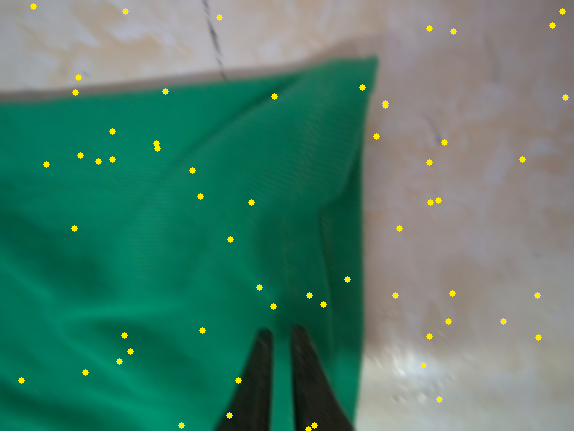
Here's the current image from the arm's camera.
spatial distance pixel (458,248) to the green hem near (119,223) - 14.2 cm
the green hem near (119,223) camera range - 10.6 cm
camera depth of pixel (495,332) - 9.6 cm
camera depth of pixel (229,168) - 9.5 cm
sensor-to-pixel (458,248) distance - 9.5 cm
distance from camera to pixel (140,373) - 11.2 cm
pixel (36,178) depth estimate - 11.1 cm
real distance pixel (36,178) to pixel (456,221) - 18.5 cm
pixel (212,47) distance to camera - 10.0 cm
